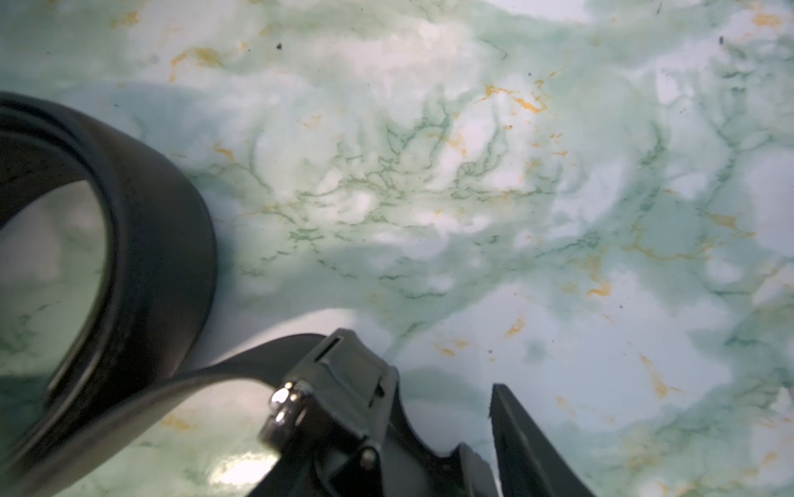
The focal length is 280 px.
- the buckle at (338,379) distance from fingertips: 0.037 meters
